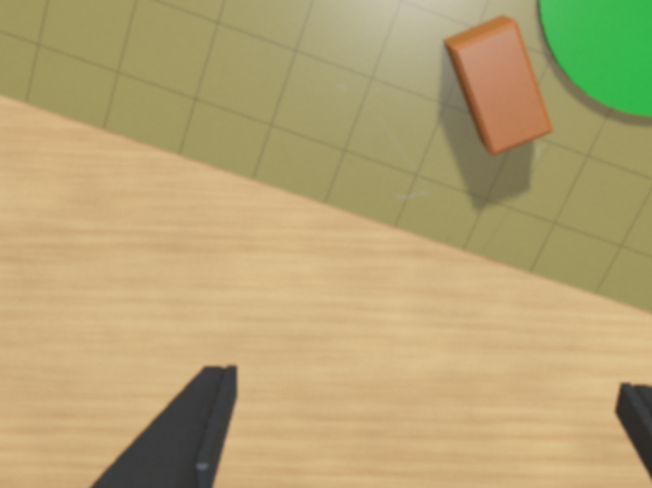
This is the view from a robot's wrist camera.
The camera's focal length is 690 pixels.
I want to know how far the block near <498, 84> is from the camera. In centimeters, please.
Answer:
22.0 cm
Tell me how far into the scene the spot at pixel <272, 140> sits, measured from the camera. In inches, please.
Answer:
10.0 in
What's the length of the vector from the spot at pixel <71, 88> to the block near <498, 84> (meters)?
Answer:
0.152 m
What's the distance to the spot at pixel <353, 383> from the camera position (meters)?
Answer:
0.297 m
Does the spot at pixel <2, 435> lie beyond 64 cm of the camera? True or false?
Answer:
false
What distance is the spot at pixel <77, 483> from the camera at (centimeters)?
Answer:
32.2 cm
